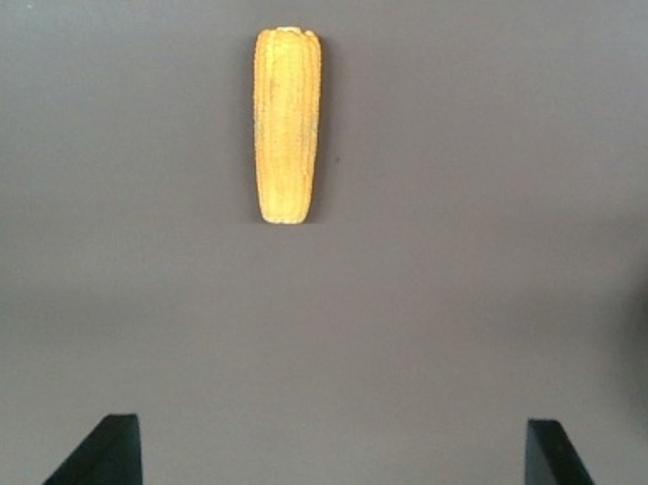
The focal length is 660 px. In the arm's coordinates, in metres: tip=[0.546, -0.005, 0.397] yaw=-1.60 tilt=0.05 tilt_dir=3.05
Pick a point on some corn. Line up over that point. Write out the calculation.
Corn: at (289, 53)
Where the gripper would land: (366, 188)
Offset right in the picture ≈ -0.056 m
Offset up in the picture ≈ 0.110 m
Picture right, in the arm's axes = (cos(yaw), sin(yaw)) = (cos(-1.60), sin(-1.60)) = (-0.029, -1.000)
Picture up, in the arm's axes = (-sin(yaw), cos(yaw)) = (1.000, -0.029)
Move = offset right * picture right + offset up * picture up = -0.056 * (-0.029, -1.000) + 0.110 * (1.000, -0.029) = (0.112, 0.053) m
Goal = tip + move = (0.546, -0.005) + (0.112, 0.053) = (0.658, 0.048) m
Distance to move = sqrt(0.112^2 + 0.053^2) = 0.124 m
Lined up before the move (within 0.02 m)? 0.124 >= 0.02, so no
